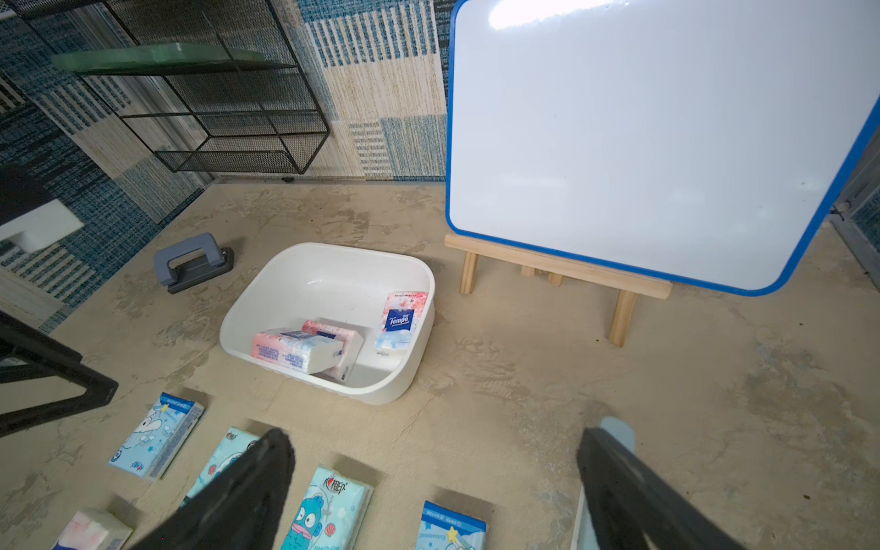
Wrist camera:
Is the closest approach of the TCP's axis to the tissue packet located at <404, 304> within 50 mm? Answer yes or no.

No

What's the left-right separation from the fingertips to the white storage box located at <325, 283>? Answer in a sentence.

Centering the tool tip on the white storage box calls for a sideways translation of 169 mm left.

Is the white storage box beyond where the jaws end up after a 600 mm advance along their pointing direction? Answer yes or no.

No

